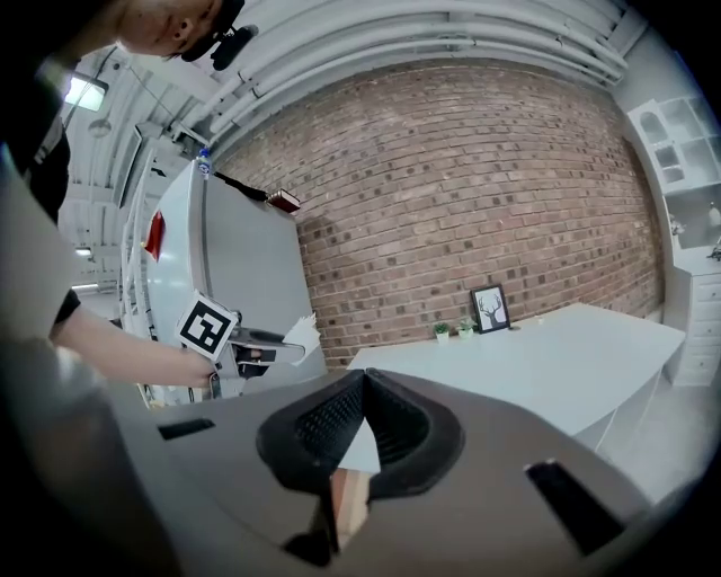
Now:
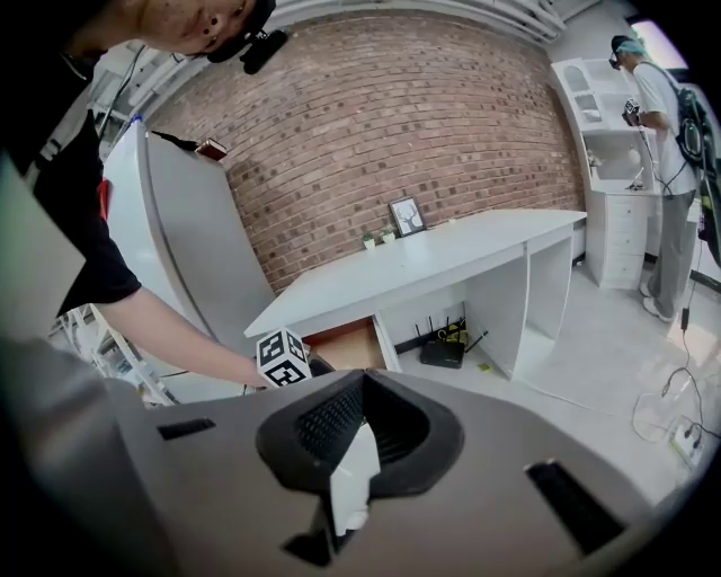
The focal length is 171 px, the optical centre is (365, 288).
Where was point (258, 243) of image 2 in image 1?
[319, 307]
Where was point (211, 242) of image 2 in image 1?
[268, 312]
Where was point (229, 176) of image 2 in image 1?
[300, 230]
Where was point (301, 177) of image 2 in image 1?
[376, 247]
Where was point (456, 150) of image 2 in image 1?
[549, 230]
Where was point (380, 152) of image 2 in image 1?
[467, 229]
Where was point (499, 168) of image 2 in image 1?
[589, 250]
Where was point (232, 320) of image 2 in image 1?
hidden
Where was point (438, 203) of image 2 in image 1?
[525, 294]
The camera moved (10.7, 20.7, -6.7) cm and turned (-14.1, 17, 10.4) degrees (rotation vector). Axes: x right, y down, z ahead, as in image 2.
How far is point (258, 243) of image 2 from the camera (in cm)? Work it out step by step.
Same point in image 1: (319, 307)
Lens distortion: too large to triangulate
Depth: about 86.1 cm
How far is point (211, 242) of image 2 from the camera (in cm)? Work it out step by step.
Same point in image 1: (268, 312)
Lens distortion: too large to triangulate
Depth: about 51.0 cm
